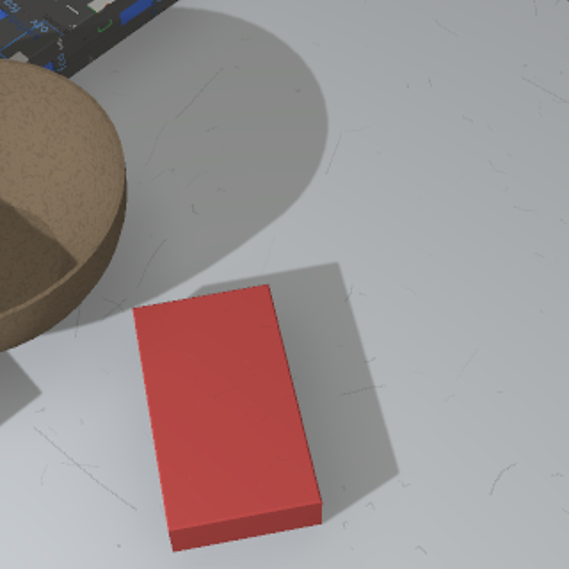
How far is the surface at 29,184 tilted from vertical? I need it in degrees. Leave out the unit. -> 51
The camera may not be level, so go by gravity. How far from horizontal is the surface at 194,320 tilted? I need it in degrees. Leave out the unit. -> 0
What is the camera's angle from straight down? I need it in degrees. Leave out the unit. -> 34
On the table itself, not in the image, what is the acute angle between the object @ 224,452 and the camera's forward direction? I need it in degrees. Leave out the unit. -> 11
